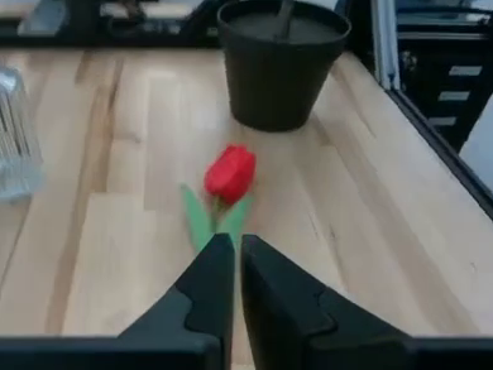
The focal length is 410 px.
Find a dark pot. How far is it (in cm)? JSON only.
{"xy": [278, 70], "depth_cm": 35.5}
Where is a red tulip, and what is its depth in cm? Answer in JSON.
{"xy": [230, 172], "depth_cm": 32.6}
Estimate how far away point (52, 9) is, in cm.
57.8
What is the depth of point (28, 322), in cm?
24.4
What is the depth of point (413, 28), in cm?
58.2
